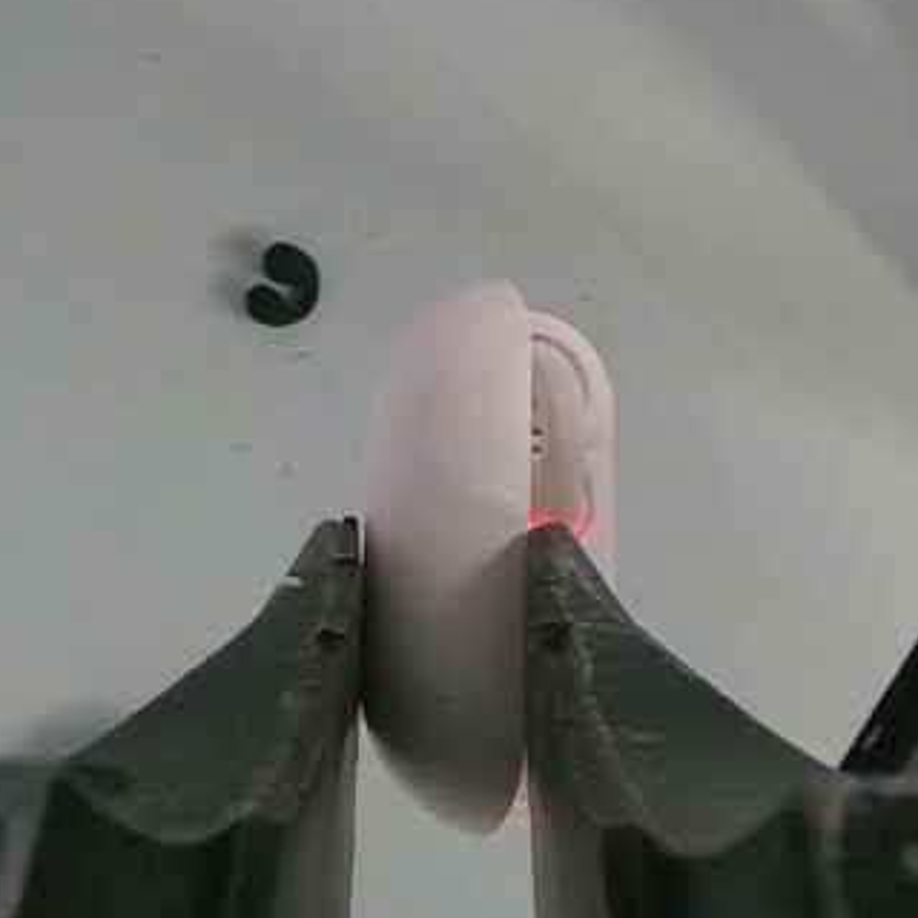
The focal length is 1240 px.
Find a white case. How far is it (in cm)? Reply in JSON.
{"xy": [448, 423], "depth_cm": 14.2}
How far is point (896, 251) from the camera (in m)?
0.508
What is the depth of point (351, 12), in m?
0.432
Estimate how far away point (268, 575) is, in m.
0.384
